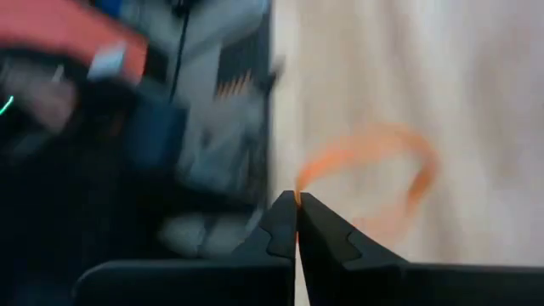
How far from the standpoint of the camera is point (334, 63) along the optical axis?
0.352m

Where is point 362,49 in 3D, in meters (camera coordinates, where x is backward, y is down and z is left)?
(-0.333, -0.128, -0.108)

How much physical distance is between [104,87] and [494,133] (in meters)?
1.357

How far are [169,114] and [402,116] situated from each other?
1055 mm

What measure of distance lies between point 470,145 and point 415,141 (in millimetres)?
44

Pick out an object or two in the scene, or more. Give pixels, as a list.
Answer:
- orange rubber band (373, 158)

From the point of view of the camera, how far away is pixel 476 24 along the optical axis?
0.264 m

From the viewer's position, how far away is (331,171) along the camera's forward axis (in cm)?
30.7

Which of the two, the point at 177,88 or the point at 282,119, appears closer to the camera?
the point at 282,119

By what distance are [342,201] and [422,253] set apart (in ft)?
0.278

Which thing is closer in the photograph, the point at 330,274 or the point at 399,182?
the point at 330,274

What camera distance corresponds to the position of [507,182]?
21.4 centimetres

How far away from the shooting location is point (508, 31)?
0.246m

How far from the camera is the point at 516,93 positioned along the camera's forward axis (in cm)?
22.8

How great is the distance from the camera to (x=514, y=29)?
24.4 centimetres

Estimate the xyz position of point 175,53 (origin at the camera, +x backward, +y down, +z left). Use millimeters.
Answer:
(-2392, -880, 850)

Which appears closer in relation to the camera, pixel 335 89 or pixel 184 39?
pixel 335 89

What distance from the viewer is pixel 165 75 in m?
2.330
